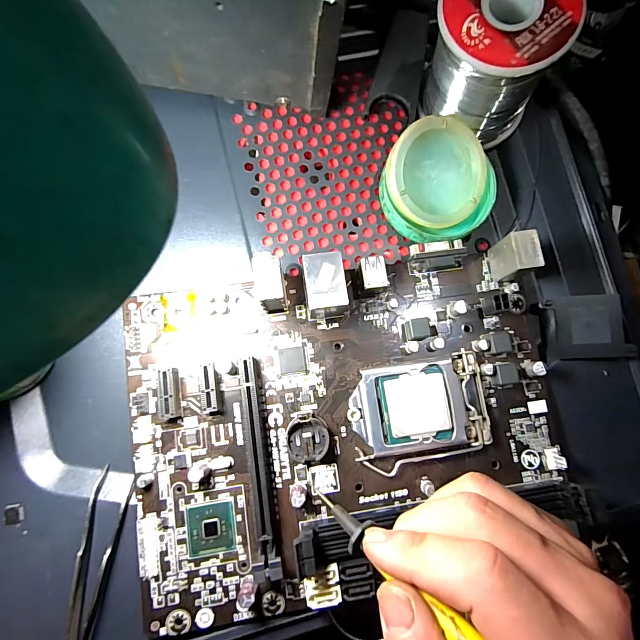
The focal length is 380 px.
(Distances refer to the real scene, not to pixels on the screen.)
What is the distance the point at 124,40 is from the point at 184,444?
0.195 meters

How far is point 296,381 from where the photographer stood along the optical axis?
0.668ft

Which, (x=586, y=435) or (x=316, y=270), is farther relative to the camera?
(x=586, y=435)

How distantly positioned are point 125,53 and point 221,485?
218 mm

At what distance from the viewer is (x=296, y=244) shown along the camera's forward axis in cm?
22.1

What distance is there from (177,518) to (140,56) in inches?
9.01

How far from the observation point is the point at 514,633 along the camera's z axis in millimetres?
109

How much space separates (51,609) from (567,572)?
0.758 ft

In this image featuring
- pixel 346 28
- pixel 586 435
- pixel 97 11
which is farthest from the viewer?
pixel 346 28

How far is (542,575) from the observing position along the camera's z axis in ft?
0.407

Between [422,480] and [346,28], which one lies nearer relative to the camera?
[422,480]

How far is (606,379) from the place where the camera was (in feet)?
0.701

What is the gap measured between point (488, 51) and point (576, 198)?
0.357ft

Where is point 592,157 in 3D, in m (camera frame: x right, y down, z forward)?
(0.165, -0.099, 0.223)

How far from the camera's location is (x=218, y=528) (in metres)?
0.187

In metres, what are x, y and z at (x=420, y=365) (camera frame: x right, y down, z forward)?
(0.055, 0.025, 0.203)

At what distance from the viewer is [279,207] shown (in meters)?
0.222

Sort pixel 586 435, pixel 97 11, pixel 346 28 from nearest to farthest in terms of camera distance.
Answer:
1. pixel 97 11
2. pixel 586 435
3. pixel 346 28

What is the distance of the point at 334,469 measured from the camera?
7.74 inches

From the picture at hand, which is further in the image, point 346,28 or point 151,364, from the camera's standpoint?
point 346,28

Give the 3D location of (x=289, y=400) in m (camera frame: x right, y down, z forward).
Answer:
(-0.016, 0.043, 0.202)

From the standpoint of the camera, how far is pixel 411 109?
0.735 feet

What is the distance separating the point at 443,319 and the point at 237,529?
0.155m
